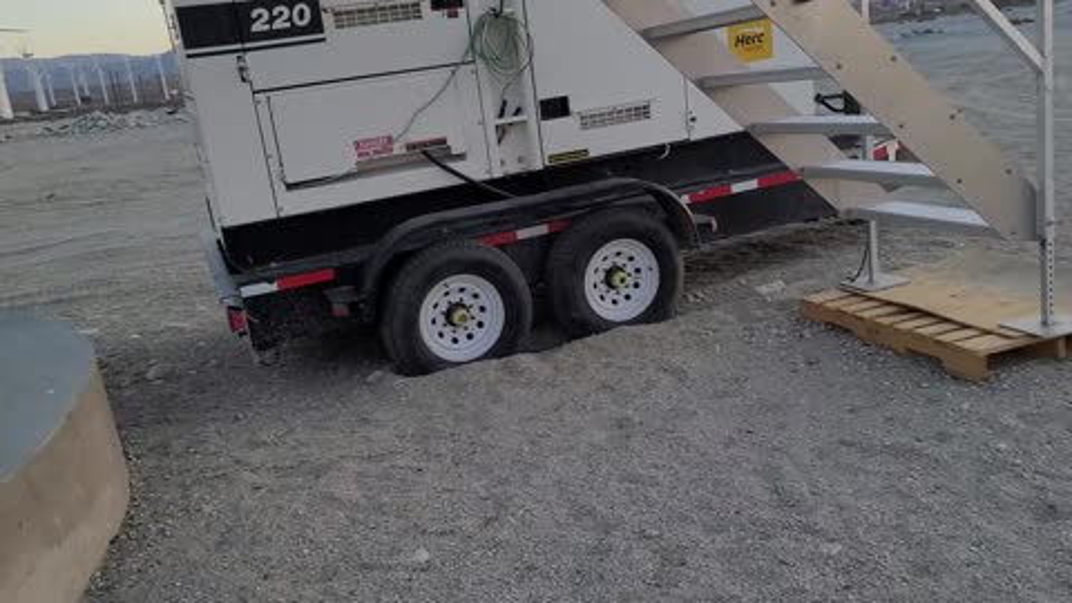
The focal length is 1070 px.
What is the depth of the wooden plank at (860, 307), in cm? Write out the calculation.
Edges: (842, 302), (885, 307)
Physical size ≈ 24.6 cm
Size in the image = √((885 − 842)² + (307 − 302)²) = 43 px
Distance from the camera = focal length × physical size / size in the image = 1070 × 24.6 / 43 = 612.1 cm
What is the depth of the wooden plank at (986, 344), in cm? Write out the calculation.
Edges: (955, 344), (1023, 344)
Physical size ≈ 32.7 cm
Size in the image = 1023 − 955 = 68 px
Distance from the camera = focal length × physical size / size in the image = 1070 × 32.7 / 68 = 514.5 cm
